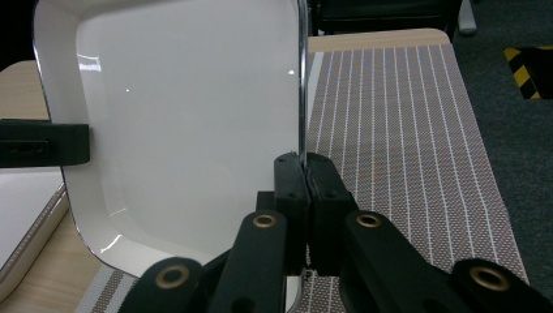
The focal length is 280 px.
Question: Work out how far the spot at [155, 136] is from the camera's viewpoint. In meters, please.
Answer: 0.166

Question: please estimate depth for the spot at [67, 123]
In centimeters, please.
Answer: 16.3

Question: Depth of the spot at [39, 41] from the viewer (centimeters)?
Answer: 14.8

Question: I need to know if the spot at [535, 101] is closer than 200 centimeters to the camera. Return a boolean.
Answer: True

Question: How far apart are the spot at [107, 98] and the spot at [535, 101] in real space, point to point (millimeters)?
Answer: 1529

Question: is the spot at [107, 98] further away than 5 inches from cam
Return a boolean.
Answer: True

